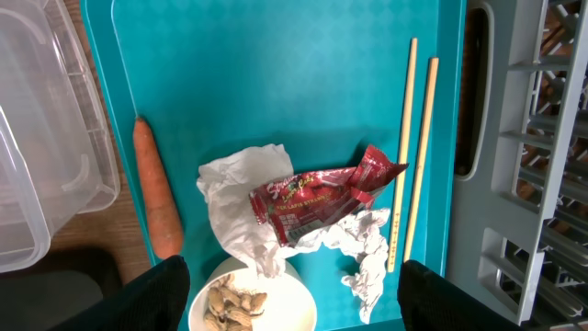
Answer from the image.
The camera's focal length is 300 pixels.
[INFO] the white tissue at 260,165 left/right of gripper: left
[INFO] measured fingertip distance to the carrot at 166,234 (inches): 8
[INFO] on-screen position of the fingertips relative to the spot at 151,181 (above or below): below
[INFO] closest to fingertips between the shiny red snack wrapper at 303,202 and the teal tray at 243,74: shiny red snack wrapper
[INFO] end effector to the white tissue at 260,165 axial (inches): 7
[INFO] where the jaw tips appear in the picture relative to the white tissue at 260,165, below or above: below
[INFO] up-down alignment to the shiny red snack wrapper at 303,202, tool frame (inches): 3 down
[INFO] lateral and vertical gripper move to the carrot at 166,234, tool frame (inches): 4 left / 4 down
